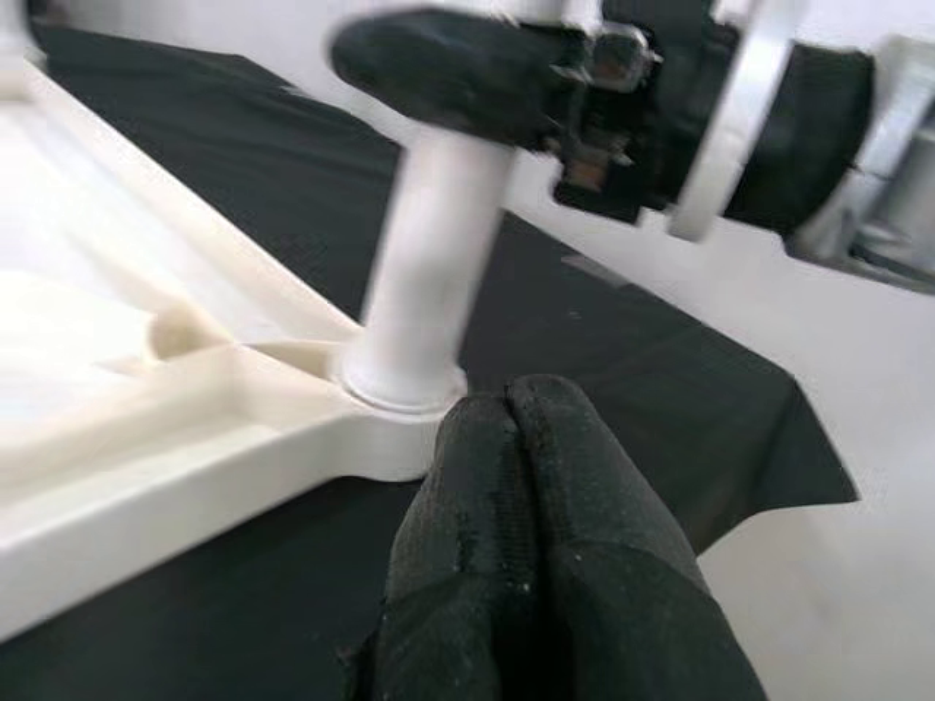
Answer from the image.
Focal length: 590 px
what is distance of the white tube near (443, 222) to the camera
Report lengths in inches.
Roughly 7.8 inches.

gripper aperture needed for the white tube near (443, 222) (inches)?
About 1.5 inches across.

